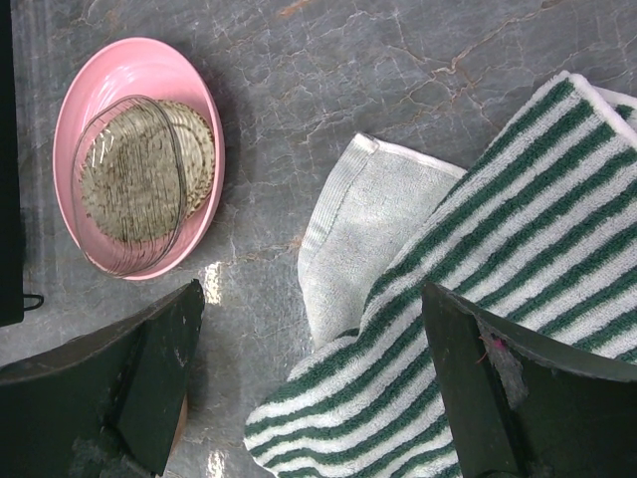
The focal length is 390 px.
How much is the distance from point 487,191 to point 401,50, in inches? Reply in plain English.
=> The 3D distance between point 487,191 and point 401,50 comes to 4.3 inches.
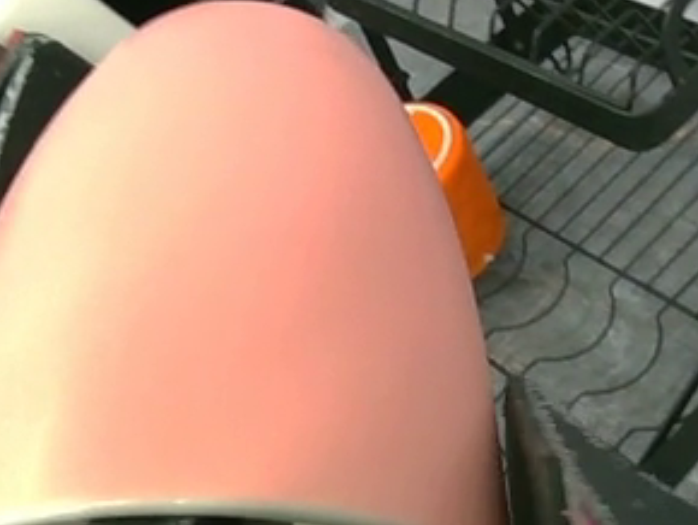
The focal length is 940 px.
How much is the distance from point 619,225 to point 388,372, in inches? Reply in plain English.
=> The 3D distance between point 619,225 and point 388,372 comes to 19.9 inches.
